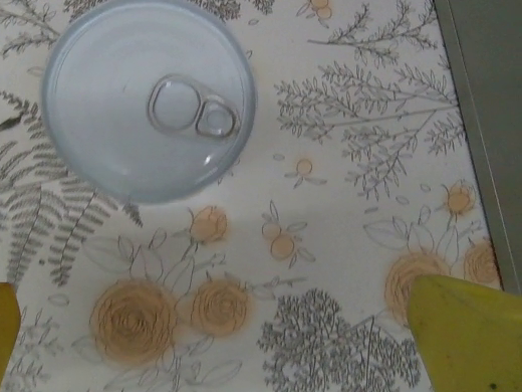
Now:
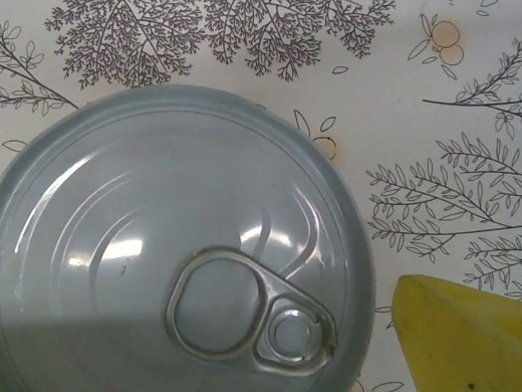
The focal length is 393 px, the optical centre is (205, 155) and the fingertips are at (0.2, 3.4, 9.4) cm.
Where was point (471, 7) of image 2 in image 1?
out of view
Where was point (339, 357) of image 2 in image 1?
[241, 136]
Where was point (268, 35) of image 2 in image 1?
[205, 0]
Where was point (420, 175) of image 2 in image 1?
[309, 87]
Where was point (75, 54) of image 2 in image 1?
[77, 12]
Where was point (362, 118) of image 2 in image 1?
[269, 51]
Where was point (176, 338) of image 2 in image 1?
[153, 121]
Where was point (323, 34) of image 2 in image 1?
[241, 0]
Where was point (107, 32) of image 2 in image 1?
out of view
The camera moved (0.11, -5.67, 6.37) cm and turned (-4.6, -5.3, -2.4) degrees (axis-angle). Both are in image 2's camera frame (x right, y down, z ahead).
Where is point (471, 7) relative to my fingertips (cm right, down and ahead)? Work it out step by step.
Match in image 1: out of view, so can't triangulate
Estimated depth ~ 14.0 cm
Right of the camera = (x - centre x) * depth / focal length = (471 - 205) * 14.0 / 393 = 9.5 cm
Down from the camera = (y - centre y) * depth / focal length = (7 - 155) * 14.0 / 393 = -5.3 cm
Offset = (right, down, depth) - fingertips = (9.5, -5.3, 14.0) - (0.2, 3.4, 9.4) = (9.3, -8.7, 4.6) cm
Between the fingers? no
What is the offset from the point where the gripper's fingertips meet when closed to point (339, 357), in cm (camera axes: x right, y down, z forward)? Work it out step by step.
Match in image 1: (241, 136)
Lens distortion: small
Corrected for the turn = (241, 136) rotated by (4.6, 5.3, 2.4) degrees = (280, 106)
Disparity in y = 106 - 357 = -251 px
Pixels from centre = 106 - 155 = -49 px
Depth = (focal length * move down - pixels from centre * move ahead) / disparity = (393 * (-5.67) - (-49) * 6.37) / (-251) = (-2228.31 - (-312.13)) / (-251) = -1916.18 / (-251) = 7.6 cm
Right of the camera = (x - centre x) * depth / focal length = (339 - 205) * 7.6 / 393 = 2.6 cm
Down from the camera = (y - centre y) * depth / focal length = (357 - 155) * 7.6 / 393 = 3.9 cm
Offset = (right, down, depth) - fingertips = (2.6, 3.9, 7.6) - (0.2, 3.4, 9.4) = (2.4, 0.5, -1.8) cm
Between the fingers? maybe
